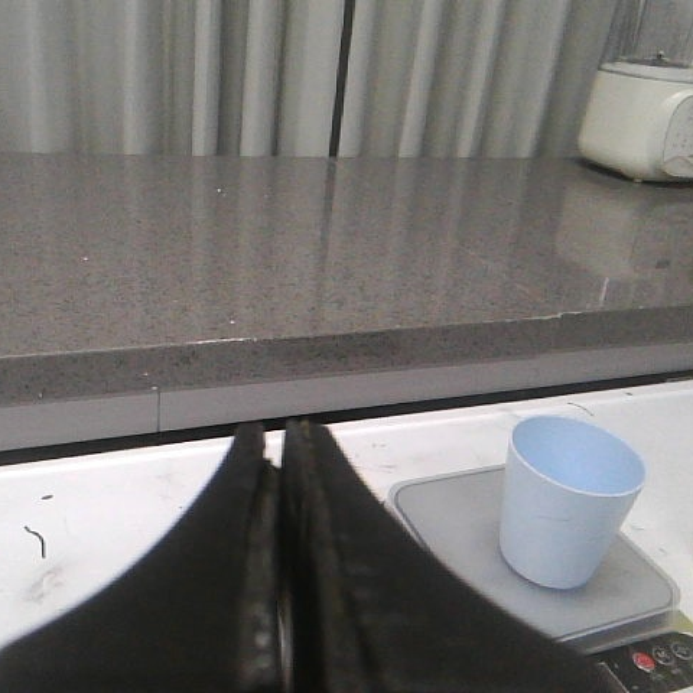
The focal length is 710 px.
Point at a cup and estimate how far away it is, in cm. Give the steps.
Pixel: (560, 533)
Edge pixels: (519, 573), (593, 426)
Span in the image = sqrt((593 - 519)^2 + (573 - 426)^2) = 165 px
Real span ≈ 10.1 cm
Distance = focal length * real span / span in the image = 710 * 10.1 / 165 = 43.5 cm
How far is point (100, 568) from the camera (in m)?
0.468
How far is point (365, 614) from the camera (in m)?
0.067
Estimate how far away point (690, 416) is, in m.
0.701
